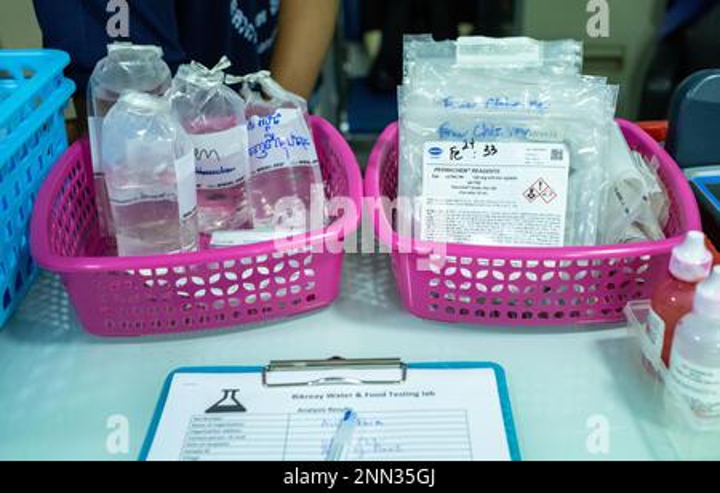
1. What distance separates the pink plastic basket near [525, 268] from the camera? Give it in centimeters. No need to be exact.
77
2. I'd like the distance from the camera to the sealed plastic bag near [215, 144]. Give it in centimeters. No need to be exact.
83
3. How far into the scene is the clipboard near [348, 384], counting from the camera? Give it in centimeters. No need to be exact.
76
